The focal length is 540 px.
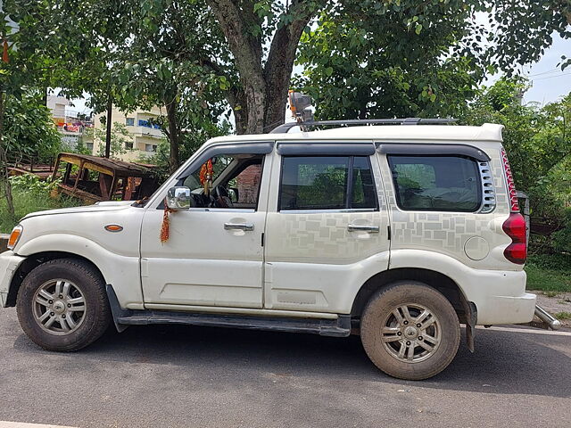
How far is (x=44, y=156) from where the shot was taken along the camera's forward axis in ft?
69.2

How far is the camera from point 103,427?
3.39 metres

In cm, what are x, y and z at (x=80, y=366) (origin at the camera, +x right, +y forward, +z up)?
(-169, 442, -126)

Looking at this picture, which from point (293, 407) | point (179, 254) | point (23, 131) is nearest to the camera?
point (293, 407)

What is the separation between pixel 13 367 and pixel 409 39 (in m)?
7.04

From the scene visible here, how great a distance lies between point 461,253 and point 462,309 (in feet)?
1.97

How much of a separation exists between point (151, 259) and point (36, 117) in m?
18.2

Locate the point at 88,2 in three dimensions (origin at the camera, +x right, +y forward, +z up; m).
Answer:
(-3.51, 9.54, 3.78)

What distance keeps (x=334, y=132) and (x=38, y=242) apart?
2.76 m

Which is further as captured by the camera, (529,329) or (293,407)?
(529,329)

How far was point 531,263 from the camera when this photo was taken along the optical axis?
9.73 metres

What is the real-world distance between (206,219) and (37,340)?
1866 millimetres

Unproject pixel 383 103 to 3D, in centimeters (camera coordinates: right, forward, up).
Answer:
(179, 981, 202)

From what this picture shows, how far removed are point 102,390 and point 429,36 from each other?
705cm

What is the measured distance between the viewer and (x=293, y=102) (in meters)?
5.07

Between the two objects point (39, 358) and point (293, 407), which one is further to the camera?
point (39, 358)

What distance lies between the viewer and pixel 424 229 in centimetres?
429

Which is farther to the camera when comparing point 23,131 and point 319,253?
point 23,131

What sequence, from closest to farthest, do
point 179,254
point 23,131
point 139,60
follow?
point 179,254 → point 139,60 → point 23,131

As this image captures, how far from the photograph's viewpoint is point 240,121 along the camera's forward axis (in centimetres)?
963

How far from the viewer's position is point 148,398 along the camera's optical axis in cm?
386

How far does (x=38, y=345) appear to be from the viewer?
4.77 meters

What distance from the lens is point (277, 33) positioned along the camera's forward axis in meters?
9.01
